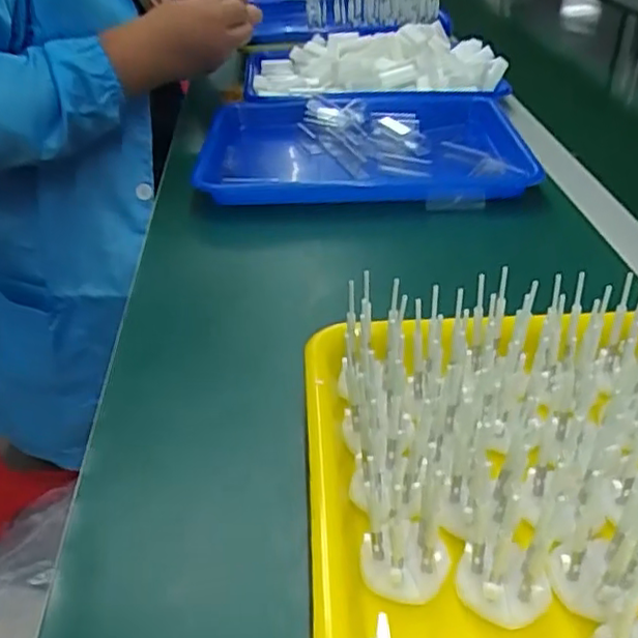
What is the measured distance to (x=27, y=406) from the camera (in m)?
0.983

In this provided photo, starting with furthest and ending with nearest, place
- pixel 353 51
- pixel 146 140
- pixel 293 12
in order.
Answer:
pixel 293 12 → pixel 353 51 → pixel 146 140

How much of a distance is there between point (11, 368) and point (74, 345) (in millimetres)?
107

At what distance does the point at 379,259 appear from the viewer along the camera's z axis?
1.892 ft

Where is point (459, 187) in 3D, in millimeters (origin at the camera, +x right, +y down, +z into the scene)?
(131, -122, 626)

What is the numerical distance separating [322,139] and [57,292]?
0.391 meters

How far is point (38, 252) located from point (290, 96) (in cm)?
37.6

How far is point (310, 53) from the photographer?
963 mm

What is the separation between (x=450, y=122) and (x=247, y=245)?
0.322 metres

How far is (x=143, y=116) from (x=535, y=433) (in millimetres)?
641

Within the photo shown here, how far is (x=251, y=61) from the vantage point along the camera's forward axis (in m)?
1.029

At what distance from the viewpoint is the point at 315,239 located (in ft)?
1.956

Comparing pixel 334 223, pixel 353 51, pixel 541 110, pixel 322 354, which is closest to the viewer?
pixel 322 354

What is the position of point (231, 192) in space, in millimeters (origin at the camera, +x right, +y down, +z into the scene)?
(-82, -119, 629)

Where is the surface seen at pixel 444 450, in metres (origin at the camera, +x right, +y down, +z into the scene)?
(0.067, 0.069, 0.355)

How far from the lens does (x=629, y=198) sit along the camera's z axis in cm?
136.4

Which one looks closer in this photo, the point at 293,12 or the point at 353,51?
the point at 353,51

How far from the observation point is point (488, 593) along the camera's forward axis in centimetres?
27.3

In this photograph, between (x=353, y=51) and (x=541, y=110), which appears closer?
(x=353, y=51)

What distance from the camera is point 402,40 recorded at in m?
0.910

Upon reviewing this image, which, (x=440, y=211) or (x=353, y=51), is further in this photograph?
(x=353, y=51)

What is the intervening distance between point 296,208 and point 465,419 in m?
0.333

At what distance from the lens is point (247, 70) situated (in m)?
1.060
